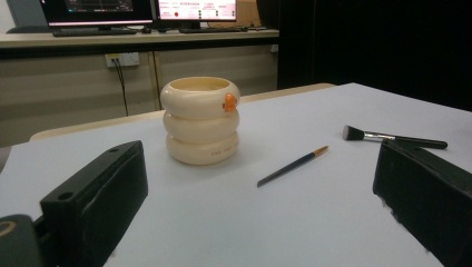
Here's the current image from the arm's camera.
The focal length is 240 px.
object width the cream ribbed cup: 10 cm
